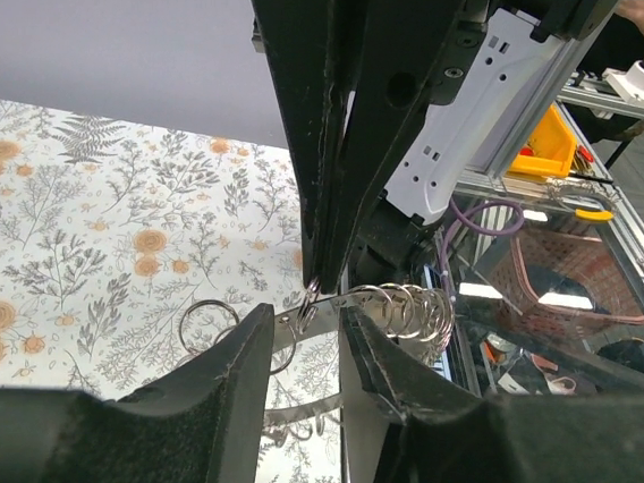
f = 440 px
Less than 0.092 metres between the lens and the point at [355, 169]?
no
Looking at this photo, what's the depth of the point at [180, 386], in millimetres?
It's roughly 77 millimetres from the lens.
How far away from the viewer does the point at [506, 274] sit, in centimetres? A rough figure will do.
Its depth is about 66 centimetres.
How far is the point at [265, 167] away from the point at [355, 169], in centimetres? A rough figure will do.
Looks like 59 centimetres.
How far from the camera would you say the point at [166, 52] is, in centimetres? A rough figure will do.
Depth: 68 centimetres.
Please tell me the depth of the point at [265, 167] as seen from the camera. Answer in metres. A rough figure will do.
About 0.70 metres.
